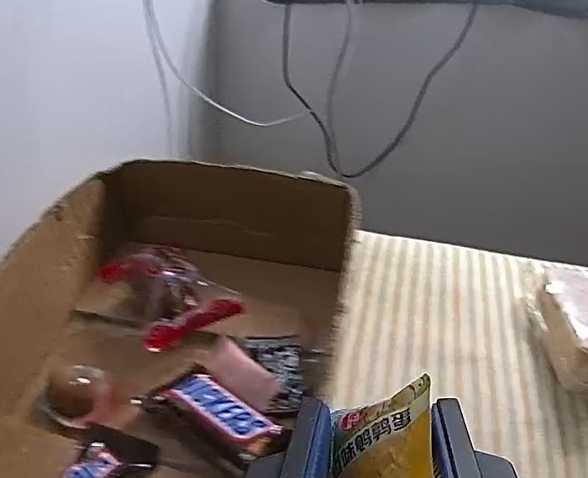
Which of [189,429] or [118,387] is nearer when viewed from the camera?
[189,429]

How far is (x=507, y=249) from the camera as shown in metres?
0.712

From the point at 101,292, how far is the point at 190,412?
0.121 meters

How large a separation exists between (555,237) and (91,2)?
0.660 meters

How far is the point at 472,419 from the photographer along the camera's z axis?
23.6cm

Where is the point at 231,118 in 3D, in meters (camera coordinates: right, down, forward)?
(-0.087, -0.161, 0.683)

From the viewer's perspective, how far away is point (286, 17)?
23.50 inches

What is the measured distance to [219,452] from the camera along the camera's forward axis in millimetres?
204

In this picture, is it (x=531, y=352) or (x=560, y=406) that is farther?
(x=531, y=352)

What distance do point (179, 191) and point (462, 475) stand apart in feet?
0.915

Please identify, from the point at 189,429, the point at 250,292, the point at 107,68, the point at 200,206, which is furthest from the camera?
the point at 107,68

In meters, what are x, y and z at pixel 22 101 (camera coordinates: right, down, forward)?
(-0.177, -0.090, 0.293)

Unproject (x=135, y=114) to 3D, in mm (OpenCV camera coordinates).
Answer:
(-151, -117, 462)

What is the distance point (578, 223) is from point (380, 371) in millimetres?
551

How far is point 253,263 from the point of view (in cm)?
33.4

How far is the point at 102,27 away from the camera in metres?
0.371

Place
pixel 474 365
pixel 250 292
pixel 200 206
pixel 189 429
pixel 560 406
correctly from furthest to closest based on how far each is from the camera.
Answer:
pixel 200 206
pixel 250 292
pixel 474 365
pixel 560 406
pixel 189 429

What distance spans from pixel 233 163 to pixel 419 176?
25.6cm

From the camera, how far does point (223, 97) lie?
671 millimetres

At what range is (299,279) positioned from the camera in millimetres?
322

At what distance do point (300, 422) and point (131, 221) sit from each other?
10.73 inches

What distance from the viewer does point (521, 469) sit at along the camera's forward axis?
21.0 centimetres

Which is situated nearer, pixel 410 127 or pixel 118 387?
pixel 118 387
